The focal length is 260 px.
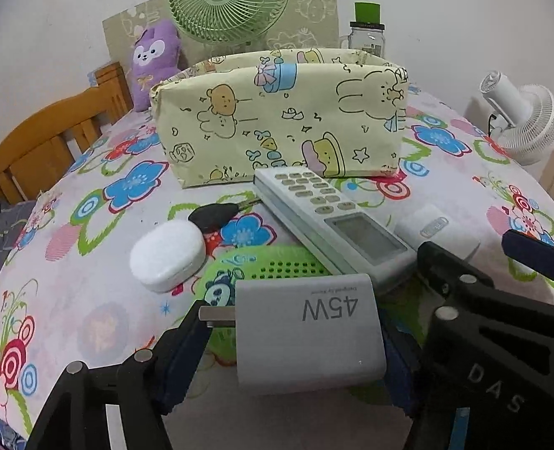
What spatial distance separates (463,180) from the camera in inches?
8.11

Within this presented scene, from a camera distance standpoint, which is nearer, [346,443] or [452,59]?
[346,443]

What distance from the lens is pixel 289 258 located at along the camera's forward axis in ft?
0.498

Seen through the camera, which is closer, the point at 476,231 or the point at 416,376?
the point at 416,376

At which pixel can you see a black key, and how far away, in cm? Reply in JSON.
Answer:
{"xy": [215, 215], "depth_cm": 19.2}

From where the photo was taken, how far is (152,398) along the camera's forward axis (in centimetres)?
5.5

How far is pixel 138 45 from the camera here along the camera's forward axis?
437 mm

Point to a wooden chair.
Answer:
(54, 142)

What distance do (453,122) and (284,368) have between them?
0.422m

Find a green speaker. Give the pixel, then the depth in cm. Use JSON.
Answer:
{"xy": [267, 267], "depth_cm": 14.9}

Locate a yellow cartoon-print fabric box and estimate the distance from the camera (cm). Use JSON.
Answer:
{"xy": [279, 121], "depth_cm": 17.9}

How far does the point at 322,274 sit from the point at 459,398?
101 mm

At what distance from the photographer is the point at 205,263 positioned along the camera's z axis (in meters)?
0.167

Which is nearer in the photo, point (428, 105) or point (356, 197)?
point (356, 197)

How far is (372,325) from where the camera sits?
0.291ft

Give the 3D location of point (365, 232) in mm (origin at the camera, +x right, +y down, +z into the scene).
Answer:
(49, 4, 138)

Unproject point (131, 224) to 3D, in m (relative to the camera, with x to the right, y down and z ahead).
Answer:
(-0.133, -0.002, 0.207)

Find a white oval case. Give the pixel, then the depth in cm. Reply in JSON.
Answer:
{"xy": [167, 255], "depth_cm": 15.2}

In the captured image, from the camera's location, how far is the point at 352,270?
0.119 m

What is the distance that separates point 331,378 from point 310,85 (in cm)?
17.0

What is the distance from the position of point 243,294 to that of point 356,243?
6.6 centimetres

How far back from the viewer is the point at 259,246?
0.161m
